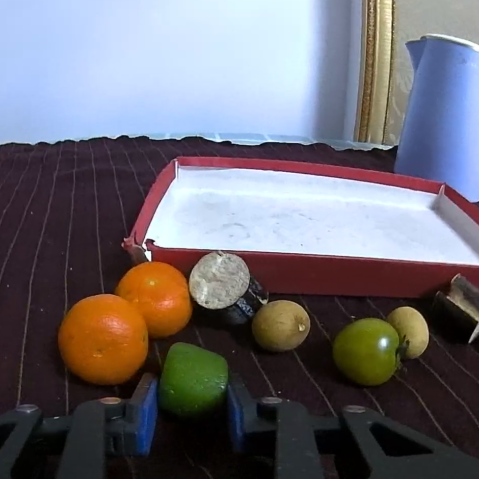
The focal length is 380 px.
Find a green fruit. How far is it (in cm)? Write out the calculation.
Position in the image: (195, 374)
Opposite edges: (184, 417), (203, 349)
Size in pixels = √((203 - 184)² + (417 - 349)²) = 71 px
True size ≈ 2.8 cm
Distance = focal length · true size / size in pixels = 380 · 2.8 / 71 = 15.0 cm
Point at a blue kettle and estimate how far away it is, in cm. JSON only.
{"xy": [450, 121], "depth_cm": 39.6}
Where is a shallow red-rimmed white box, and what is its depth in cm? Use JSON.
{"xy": [311, 229], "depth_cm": 32.3}
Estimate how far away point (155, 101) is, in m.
0.865
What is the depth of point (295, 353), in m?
0.200
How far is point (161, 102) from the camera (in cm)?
86.6
